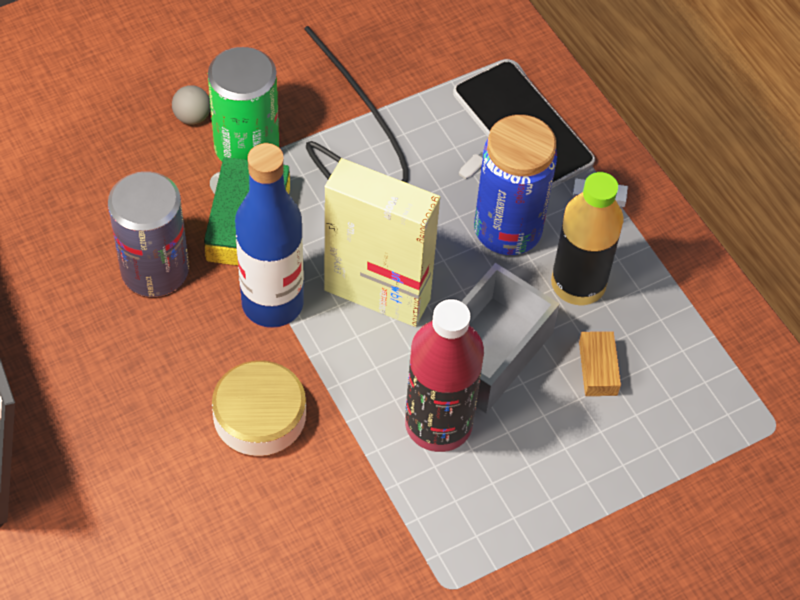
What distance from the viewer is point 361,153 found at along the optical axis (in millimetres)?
1749

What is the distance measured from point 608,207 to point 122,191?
44.3cm

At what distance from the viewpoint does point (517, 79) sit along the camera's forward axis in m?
1.80

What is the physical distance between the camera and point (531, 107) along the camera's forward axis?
70.01 inches

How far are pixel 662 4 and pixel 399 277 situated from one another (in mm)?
1552

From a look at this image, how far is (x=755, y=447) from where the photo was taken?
158.7 cm

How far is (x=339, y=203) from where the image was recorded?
5.000ft

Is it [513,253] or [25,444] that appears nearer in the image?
[25,444]

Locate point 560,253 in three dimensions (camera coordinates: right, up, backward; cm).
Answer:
(15.2, 4.4, -161.7)

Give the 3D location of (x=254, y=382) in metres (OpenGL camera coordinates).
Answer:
(-0.133, -0.075, -1.563)

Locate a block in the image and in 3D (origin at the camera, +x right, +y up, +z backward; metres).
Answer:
[599, 363], at (0.187, -0.060, -1.605)

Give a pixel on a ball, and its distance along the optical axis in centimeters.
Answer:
[191,104], 172.9 centimeters

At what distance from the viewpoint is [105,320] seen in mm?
1633

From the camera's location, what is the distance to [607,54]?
2.91m

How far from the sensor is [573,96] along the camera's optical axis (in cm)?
179.9

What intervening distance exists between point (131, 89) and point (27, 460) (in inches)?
17.14

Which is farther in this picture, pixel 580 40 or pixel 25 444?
pixel 580 40

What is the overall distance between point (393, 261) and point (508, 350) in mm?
152

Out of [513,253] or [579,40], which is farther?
[579,40]
